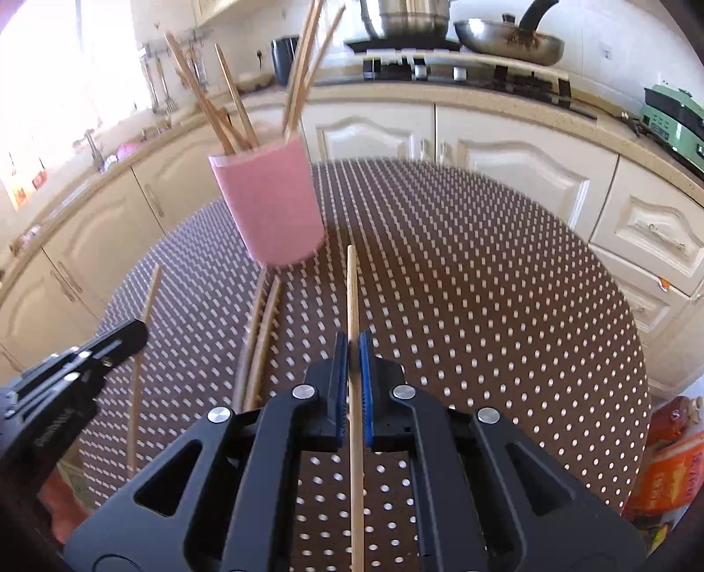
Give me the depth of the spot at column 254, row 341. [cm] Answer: Approximately 18.9 centimetres.
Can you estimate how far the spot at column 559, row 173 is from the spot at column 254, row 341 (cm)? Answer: Approximately 58.9 centimetres.
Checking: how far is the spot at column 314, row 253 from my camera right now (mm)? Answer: Approximately 251 millimetres.
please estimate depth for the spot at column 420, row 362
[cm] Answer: Approximately 16.7 centimetres.
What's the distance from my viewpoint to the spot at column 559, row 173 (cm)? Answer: Approximately 40.5 centimetres.
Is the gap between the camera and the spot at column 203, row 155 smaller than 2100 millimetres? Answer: Yes.
